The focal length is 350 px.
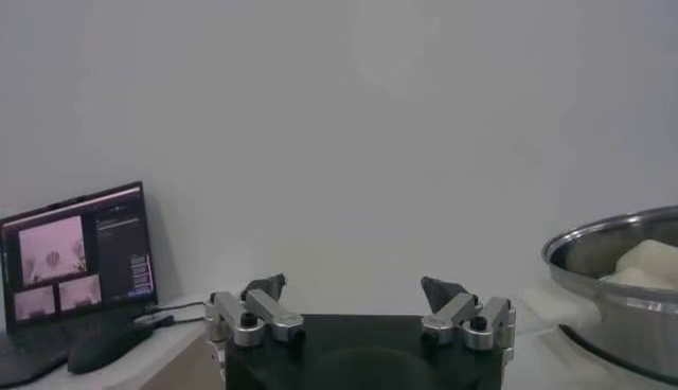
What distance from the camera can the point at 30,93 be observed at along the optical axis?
29.55 inches

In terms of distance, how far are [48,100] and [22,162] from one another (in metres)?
0.150

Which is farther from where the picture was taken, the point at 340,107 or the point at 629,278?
the point at 340,107

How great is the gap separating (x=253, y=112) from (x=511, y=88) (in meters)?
0.481

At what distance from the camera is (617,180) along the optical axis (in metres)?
0.589

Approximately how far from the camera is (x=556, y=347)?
36.4cm

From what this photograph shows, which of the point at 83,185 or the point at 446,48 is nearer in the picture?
the point at 446,48

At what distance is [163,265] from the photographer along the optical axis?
72.6 cm

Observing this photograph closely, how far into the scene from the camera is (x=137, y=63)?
2.350 ft

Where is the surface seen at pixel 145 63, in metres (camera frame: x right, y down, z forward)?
(-0.403, -0.275, 0.714)

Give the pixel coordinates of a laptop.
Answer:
(73, 249)

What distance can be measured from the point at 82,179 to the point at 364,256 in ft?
2.060

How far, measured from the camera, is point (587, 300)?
31.4 centimetres

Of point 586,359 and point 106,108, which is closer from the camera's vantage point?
point 586,359

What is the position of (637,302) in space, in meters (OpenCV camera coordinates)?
(0.233, 0.083, 0.271)

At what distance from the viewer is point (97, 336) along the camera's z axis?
0.450 metres

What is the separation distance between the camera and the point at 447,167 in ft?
2.101

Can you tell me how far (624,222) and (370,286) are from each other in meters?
0.410
